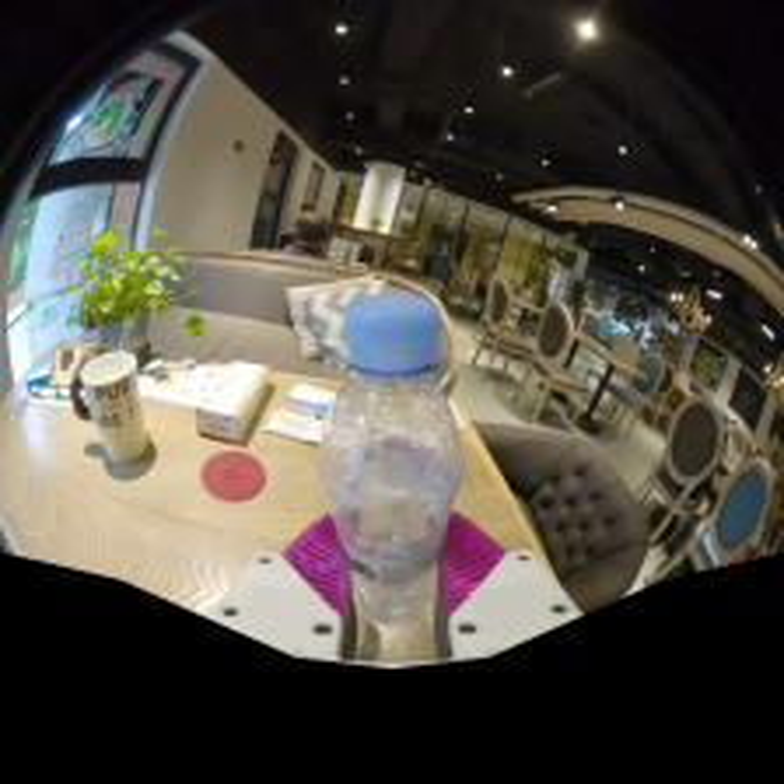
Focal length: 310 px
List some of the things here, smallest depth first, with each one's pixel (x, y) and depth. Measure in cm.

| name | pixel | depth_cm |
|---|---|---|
| red round coaster | [229, 474] | 34.5 |
| white cardboard box | [236, 397] | 41.0 |
| white cardboard box | [309, 400] | 50.8 |
| grey tufted armchair | [589, 523] | 61.2 |
| patterned cushion | [323, 313] | 120.7 |
| patterned cushion | [299, 299] | 129.3 |
| grey sofa | [243, 295] | 133.3 |
| blue chair | [631, 397] | 247.1 |
| patterned cushion | [341, 250] | 315.7 |
| green potted plant | [579, 299] | 523.4 |

